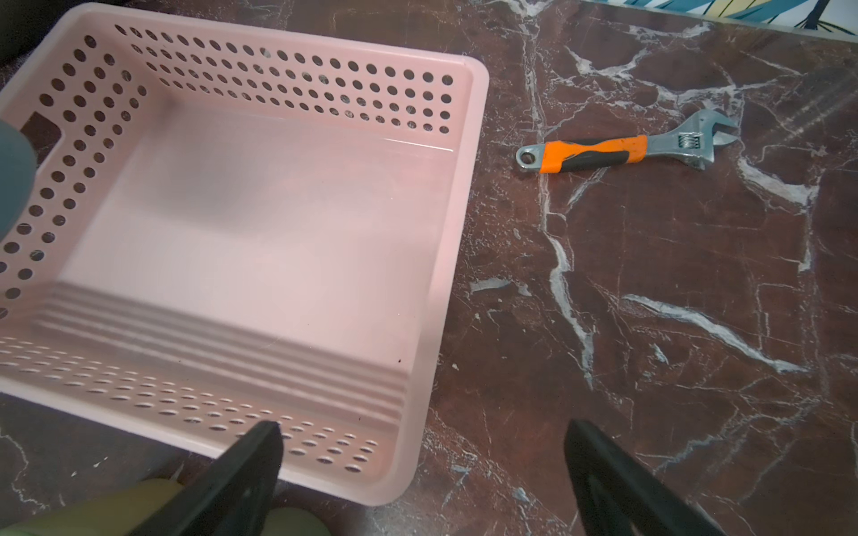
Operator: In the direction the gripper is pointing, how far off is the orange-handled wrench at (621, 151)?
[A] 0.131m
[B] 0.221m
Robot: [B]
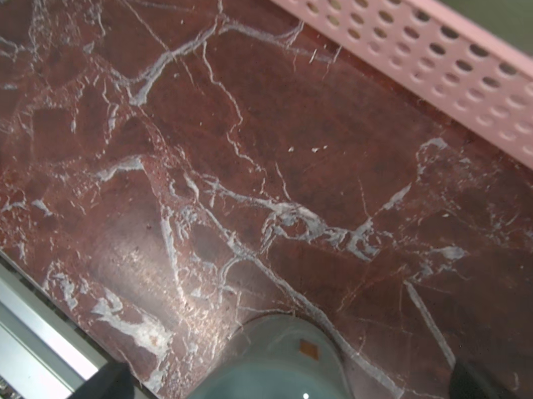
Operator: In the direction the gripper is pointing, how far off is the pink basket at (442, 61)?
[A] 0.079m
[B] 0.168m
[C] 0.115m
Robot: [C]
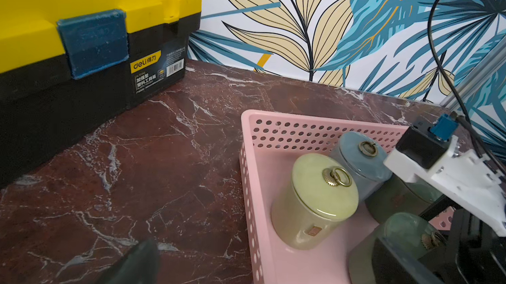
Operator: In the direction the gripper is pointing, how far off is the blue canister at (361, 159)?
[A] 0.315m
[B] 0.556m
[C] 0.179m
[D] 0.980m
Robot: [C]
